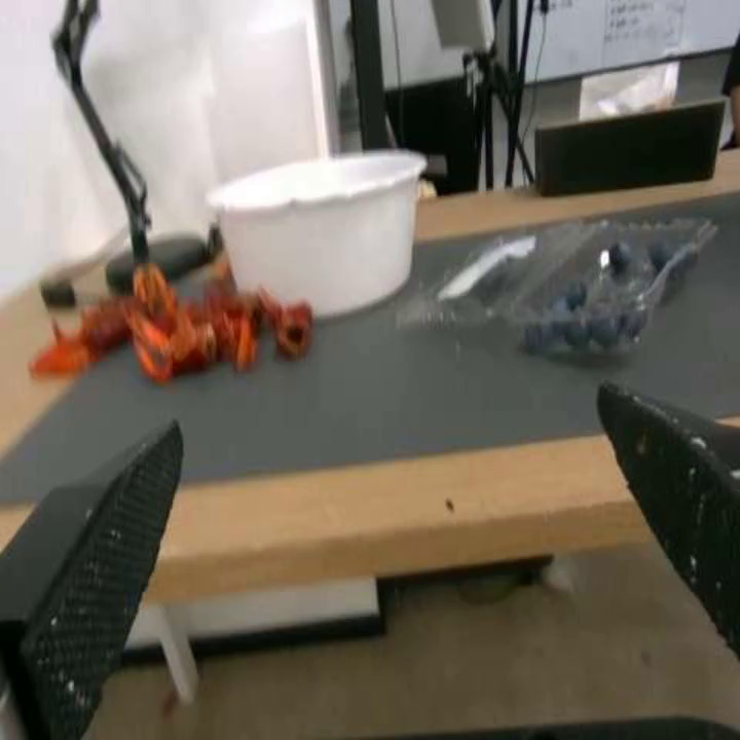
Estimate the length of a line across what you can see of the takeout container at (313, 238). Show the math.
True size ≈ 18.1 cm
Edges: (228, 250), (413, 226)
Apparent size = √((413 − 228)² + (250 − 226)²) = 187 px
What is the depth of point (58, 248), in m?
0.886
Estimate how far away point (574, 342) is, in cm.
35.7
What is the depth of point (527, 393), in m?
0.331
